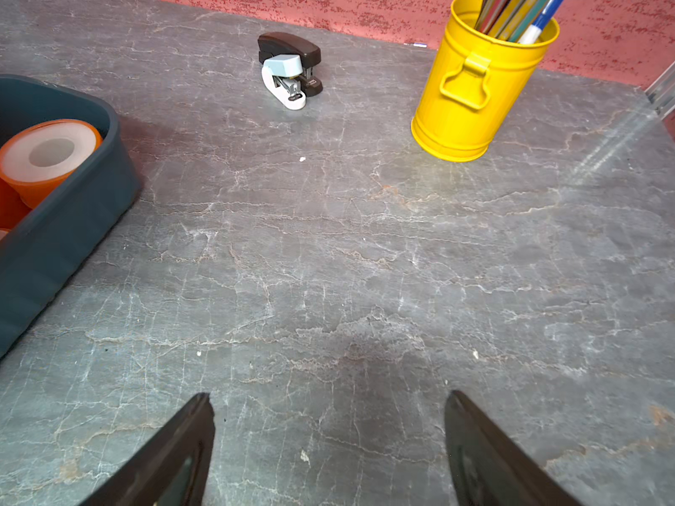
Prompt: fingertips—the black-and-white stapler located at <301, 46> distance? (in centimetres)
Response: 36.5

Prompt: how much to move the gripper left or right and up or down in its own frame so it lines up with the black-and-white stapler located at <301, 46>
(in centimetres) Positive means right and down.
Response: [-3.1, -13.6]

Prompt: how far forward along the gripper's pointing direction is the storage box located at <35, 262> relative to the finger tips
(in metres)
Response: 0.098

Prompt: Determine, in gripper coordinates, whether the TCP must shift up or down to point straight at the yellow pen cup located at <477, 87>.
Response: up

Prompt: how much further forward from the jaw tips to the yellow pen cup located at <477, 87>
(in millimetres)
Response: 224

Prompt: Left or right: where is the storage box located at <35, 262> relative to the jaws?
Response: left

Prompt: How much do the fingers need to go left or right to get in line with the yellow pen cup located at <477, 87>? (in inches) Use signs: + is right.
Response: 5.3

